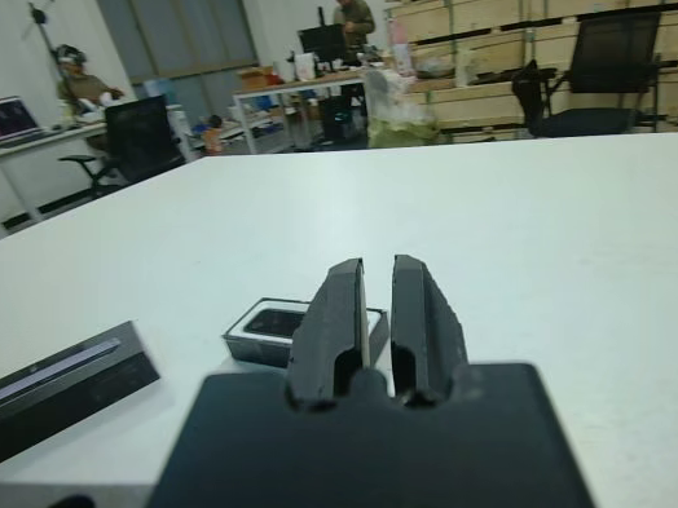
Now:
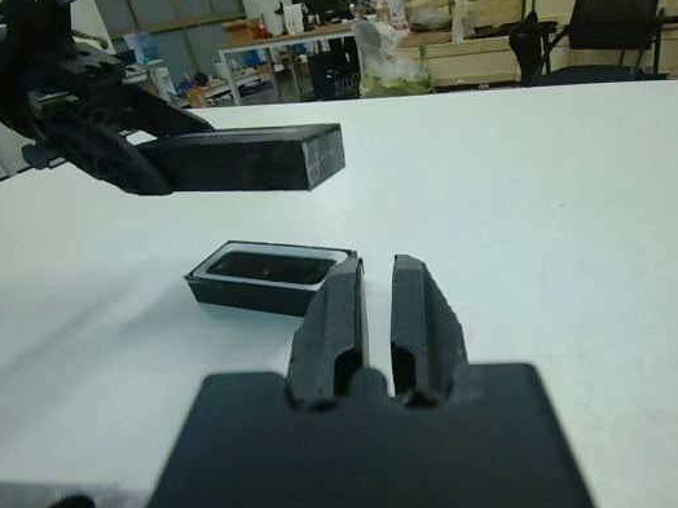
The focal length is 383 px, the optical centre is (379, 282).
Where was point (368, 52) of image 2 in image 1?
[376, 97]
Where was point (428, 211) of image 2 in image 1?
[450, 266]
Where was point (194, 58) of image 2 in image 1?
[210, 102]
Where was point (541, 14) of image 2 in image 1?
[541, 61]
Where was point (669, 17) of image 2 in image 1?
[665, 61]
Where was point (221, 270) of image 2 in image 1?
[257, 329]
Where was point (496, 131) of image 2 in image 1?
[508, 183]
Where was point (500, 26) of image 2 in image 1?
[501, 72]
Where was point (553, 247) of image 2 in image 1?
[575, 306]
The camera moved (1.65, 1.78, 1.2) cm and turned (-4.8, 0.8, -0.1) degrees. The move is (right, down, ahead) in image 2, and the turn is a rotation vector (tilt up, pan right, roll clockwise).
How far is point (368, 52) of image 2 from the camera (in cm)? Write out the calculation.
Match in image 1: (376, 97)
Lens distortion: small
Corrected for the turn = (376, 97) rotated by (4.8, -0.8, 0.1) degrees = (371, 56)
Disparity in y = 56 - 52 = 4 px, too small to triangulate
Estimated depth ≈ 236.9 cm
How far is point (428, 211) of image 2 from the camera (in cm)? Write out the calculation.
Match in image 1: (450, 266)
Lens distortion: small
Corrected for the turn = (450, 266) rotated by (4.8, -0.8, 0.1) degrees = (445, 234)
Disparity in y = 234 - 211 = 23 px
Pixels from centre = 234 - 282 = -48 px
Depth = (focal length · move down - pixels from centre · move ahead) / disparity = (383 · 1.78 - (-48) · 1.2) / 23 = (681.74 - (-57.6)) / 23 = 739.34 / 23 = 32.1 cm
